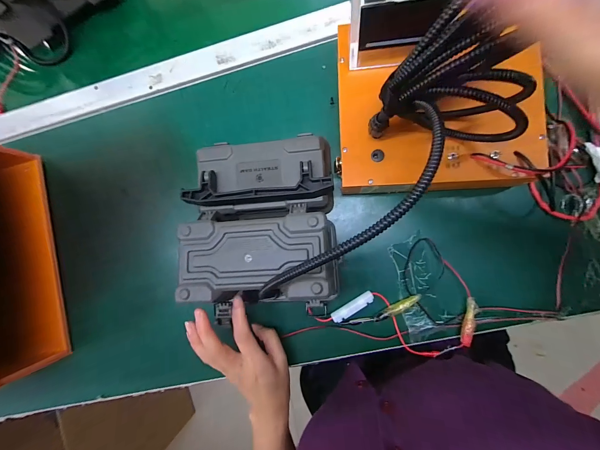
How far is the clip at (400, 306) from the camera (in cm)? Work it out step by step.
Endpoints: (375, 319), (421, 296)
True size ~ 6.2 cm
Apparent size = sqrt((421 - 375)**2 + (319 - 296)**2) = 51 px
Focal length ~ 280 px
Depth = focal length * true size / apparent size = 280 * 6.2 / 51 = 34.0 cm
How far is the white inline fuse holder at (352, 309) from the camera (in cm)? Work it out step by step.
Endpoints: (332, 320), (373, 295)
True size ~ 5.9 cm
Apparent size = sqrt((373 - 332)**2 + (320 - 295)**2) = 48 px
Depth = focal length * true size / apparent size = 280 * 5.9 / 48 = 34.4 cm
